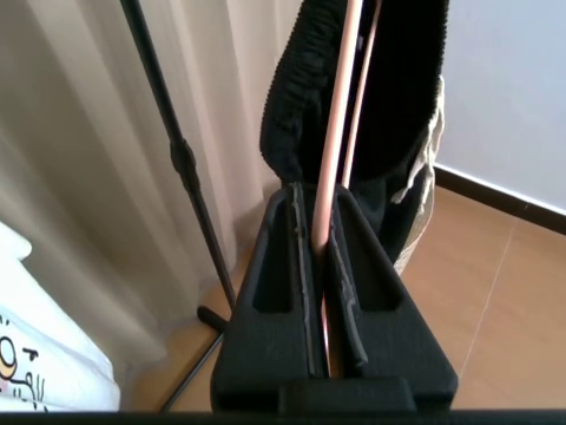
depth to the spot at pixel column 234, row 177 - 4ft
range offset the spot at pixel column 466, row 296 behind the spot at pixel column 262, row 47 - 1ft
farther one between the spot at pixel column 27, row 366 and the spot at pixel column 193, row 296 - The spot at pixel column 193, row 296
